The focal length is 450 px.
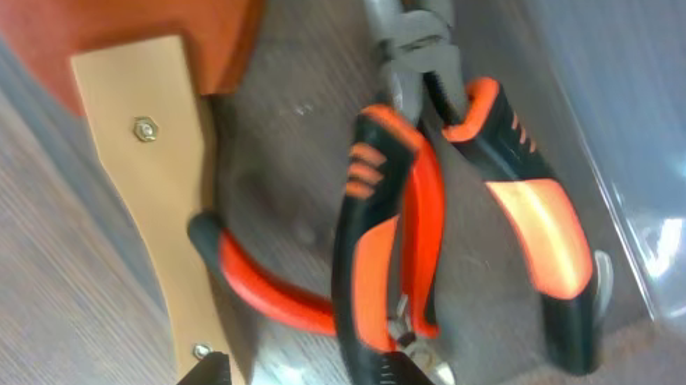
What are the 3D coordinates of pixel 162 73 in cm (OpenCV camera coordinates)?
(-5.2, -3.5, 12.7)

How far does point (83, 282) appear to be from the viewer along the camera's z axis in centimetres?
16.3

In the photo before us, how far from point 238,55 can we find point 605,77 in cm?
11.4

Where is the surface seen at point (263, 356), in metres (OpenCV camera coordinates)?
(-0.031, 0.064, 0.173)

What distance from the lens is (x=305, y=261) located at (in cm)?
16.3

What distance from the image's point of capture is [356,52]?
5.75 inches

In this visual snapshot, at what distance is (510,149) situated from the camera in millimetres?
132

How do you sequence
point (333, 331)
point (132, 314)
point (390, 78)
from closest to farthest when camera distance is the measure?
point (390, 78)
point (333, 331)
point (132, 314)

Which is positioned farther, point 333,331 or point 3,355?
point 3,355

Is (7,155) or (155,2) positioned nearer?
(155,2)

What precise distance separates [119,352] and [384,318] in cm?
11.3

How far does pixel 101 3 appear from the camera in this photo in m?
0.128

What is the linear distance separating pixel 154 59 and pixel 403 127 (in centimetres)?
7.3

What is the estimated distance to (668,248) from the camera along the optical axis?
0.166 meters

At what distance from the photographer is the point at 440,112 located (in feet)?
0.430

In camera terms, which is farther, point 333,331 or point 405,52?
point 333,331

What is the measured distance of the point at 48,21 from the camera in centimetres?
12.9

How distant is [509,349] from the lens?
0.175 m

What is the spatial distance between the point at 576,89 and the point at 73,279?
0.188 metres

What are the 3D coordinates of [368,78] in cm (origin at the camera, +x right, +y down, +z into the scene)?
(0.8, -3.6, 14.8)

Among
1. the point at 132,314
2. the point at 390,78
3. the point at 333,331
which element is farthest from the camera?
the point at 132,314

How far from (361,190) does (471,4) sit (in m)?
0.070
